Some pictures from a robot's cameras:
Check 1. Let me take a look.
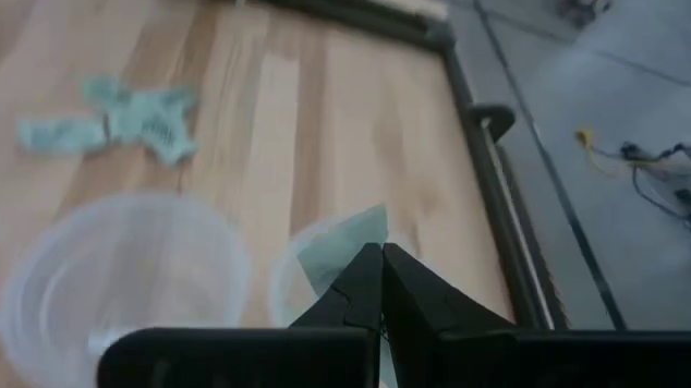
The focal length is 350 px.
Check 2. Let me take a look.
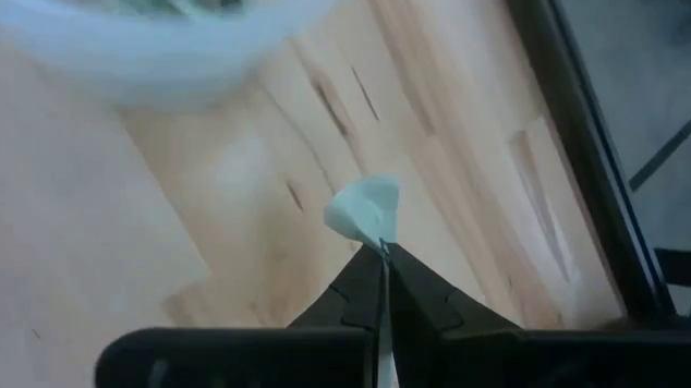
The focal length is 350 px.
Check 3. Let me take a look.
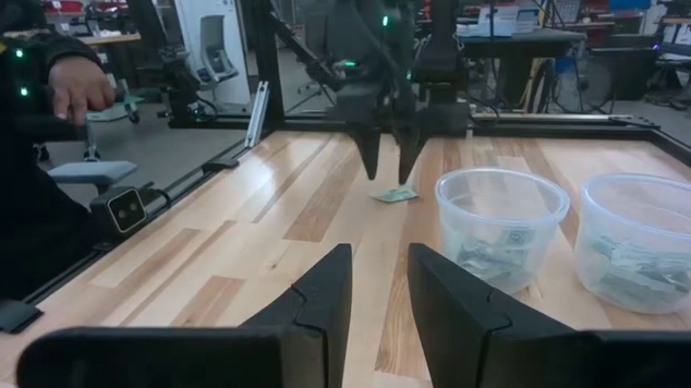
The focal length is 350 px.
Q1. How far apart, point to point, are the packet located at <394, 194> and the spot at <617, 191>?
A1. roughly 0.8 feet

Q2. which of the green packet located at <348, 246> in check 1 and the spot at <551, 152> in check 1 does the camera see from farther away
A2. the spot at <551, 152> in check 1

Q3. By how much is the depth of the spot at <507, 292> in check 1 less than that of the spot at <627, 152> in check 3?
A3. 0.8 feet

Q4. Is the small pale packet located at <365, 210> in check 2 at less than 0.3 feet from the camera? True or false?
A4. false

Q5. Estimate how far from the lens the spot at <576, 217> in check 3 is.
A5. roughly 1.4 feet

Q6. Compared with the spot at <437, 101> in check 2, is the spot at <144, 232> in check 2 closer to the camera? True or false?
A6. true

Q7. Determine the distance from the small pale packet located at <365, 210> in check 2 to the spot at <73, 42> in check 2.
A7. roughly 0.4 feet

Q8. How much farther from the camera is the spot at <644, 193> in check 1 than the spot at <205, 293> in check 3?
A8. 6.3 feet

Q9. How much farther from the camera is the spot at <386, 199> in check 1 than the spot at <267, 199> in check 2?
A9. 0.7 feet

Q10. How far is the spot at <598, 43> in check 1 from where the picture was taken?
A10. roughly 10.8 feet

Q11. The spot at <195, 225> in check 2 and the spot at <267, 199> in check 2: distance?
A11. roughly 0.1 feet

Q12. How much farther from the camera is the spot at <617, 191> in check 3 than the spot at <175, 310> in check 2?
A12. 0.6 feet

